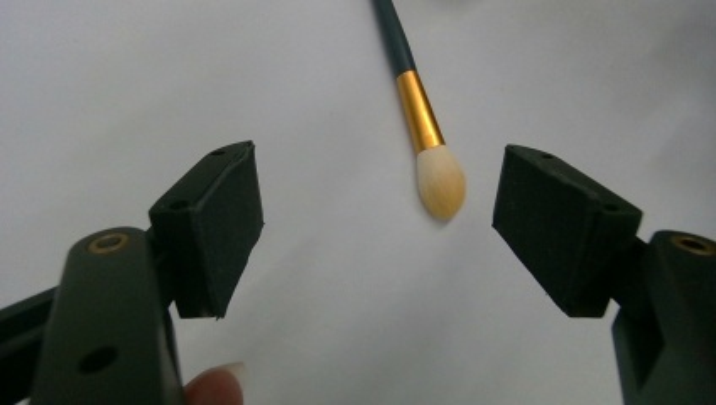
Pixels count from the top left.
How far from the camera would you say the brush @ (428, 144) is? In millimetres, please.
Its depth is about 194 mm.
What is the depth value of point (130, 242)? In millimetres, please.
About 73 mm.
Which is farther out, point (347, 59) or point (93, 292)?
Farther: point (347, 59)
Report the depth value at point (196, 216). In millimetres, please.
Depth: 74 mm.
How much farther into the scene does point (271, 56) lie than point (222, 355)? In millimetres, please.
Looks like 38 mm.
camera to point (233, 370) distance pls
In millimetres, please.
Close to 160 mm.
